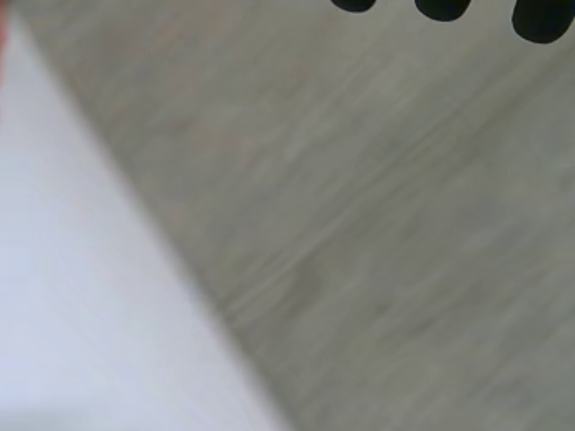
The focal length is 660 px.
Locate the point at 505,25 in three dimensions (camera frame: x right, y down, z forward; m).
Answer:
(0.209, -0.183, 0.659)

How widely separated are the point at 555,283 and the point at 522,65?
20.8 cm

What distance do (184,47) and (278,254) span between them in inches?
11.05

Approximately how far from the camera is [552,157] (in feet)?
2.025

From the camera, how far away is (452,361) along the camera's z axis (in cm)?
60.7

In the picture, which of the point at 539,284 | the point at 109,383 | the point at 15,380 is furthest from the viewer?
the point at 539,284

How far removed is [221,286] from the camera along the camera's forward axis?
69.9cm

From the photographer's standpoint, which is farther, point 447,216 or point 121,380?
point 447,216

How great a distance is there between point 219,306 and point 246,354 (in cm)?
6.0

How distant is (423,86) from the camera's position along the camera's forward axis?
0.672 meters

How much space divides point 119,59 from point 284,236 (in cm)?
32.2

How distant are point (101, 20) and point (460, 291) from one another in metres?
0.552

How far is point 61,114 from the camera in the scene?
0.753 meters

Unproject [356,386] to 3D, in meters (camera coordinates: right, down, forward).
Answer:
(0.066, 0.164, 0.630)

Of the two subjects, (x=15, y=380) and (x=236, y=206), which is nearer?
(x=15, y=380)

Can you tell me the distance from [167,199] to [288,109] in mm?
169

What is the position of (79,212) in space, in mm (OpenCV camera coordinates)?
(-188, -2, 584)

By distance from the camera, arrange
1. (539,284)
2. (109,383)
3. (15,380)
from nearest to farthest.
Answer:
(15,380)
(109,383)
(539,284)

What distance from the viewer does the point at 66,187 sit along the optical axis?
0.600 metres

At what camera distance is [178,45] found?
0.783 m

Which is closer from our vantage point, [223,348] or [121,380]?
[121,380]

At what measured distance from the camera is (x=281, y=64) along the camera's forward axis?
2.398ft

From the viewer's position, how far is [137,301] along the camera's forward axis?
55.6 centimetres
